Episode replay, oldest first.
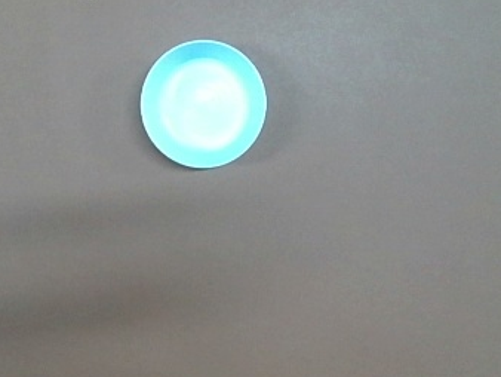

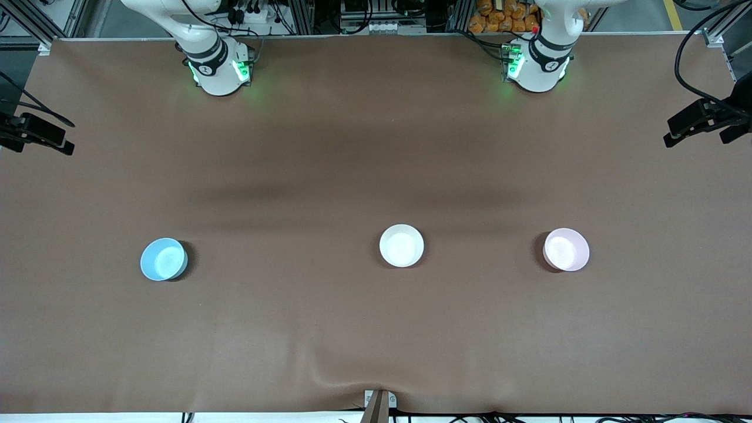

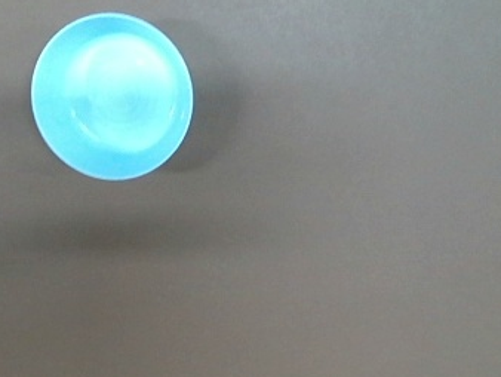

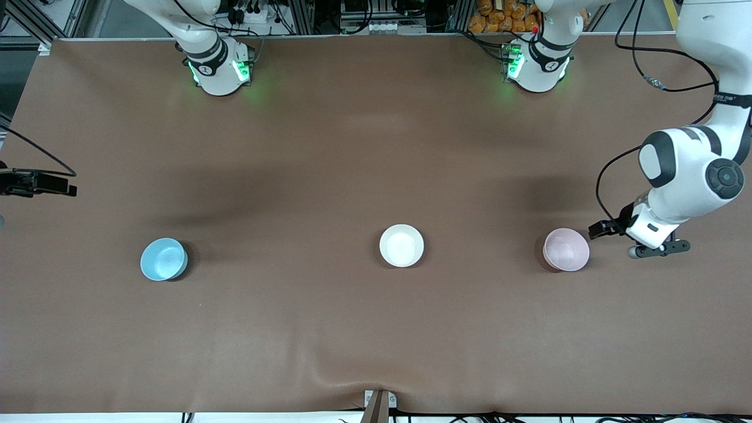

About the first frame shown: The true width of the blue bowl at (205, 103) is 12.6 centimetres.
